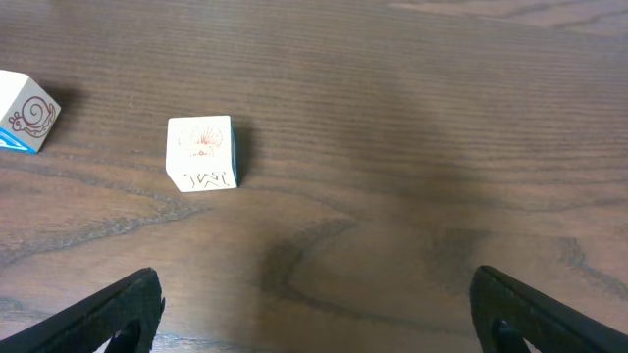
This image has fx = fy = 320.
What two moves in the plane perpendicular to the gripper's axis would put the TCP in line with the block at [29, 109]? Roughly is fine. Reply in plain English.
Aligning the claw with the block at [29, 109] in the gripper's frame takes 0.14 m left and 0.04 m up.

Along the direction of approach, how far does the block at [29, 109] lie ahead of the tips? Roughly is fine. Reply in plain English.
Counting only the direction the gripper points, the block at [29, 109] is ahead of the jaw tips by 0.09 m.

